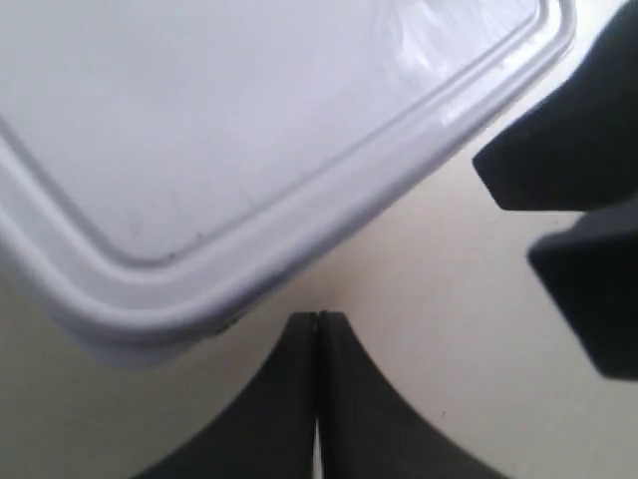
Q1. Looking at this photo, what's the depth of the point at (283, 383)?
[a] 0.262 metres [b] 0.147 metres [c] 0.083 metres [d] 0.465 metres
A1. c

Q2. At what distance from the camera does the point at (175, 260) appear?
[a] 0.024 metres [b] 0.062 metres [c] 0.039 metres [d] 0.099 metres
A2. d

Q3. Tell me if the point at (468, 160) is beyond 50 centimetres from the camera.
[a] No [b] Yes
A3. a

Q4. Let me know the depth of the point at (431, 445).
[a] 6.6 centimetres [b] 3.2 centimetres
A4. a

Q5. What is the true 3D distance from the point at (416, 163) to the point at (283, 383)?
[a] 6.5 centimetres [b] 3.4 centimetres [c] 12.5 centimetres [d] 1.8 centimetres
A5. a

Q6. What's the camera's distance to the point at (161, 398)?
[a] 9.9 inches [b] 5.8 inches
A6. b

